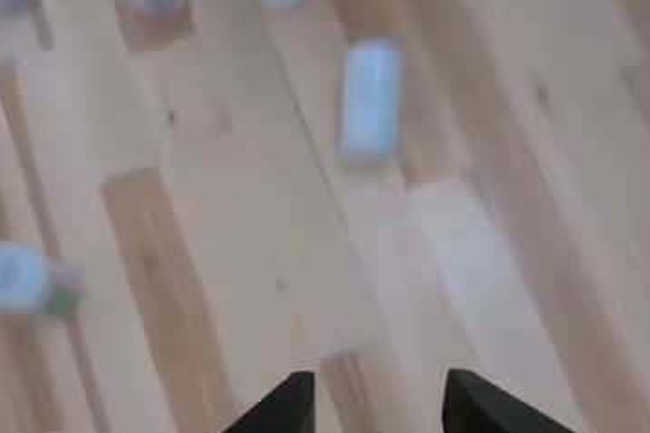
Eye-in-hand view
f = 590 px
From the image, the width of the white bottle located at x=369, y=119 is estimated at 0.04 metres.
Based on the photo, the length of the white bottle located at x=369, y=119 is estimated at 0.07 metres.
